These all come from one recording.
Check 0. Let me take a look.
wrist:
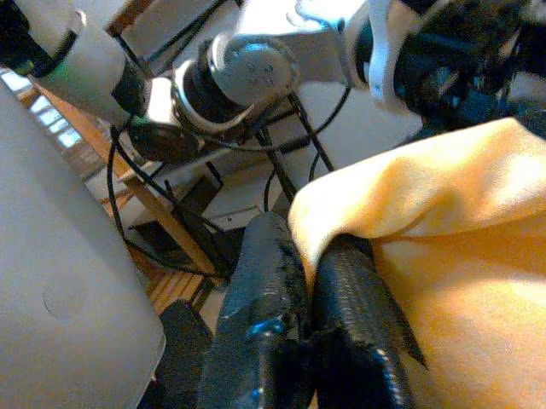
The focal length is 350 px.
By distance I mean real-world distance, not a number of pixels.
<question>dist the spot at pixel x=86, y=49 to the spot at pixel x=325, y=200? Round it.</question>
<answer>0.27 m</answer>
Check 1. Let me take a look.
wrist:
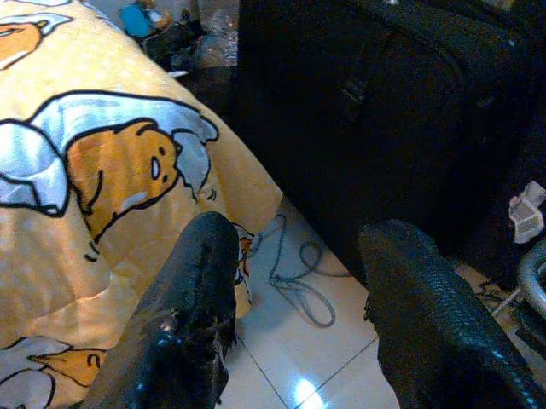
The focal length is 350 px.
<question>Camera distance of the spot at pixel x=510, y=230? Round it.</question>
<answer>0.75 m</answer>
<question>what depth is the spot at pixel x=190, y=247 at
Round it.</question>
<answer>0.08 m</answer>
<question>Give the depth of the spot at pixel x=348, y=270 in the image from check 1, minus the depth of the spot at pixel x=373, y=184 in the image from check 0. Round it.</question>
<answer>0.83 m</answer>
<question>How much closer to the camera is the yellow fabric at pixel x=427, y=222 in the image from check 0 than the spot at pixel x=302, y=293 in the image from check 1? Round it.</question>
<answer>0.79 m</answer>
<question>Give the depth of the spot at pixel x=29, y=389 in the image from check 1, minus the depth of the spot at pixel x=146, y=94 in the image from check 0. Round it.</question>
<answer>0.22 m</answer>
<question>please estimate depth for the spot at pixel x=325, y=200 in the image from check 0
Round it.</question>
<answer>0.08 m</answer>
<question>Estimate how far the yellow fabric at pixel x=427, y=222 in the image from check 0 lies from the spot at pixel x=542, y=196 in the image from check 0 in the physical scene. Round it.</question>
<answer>0.02 m</answer>
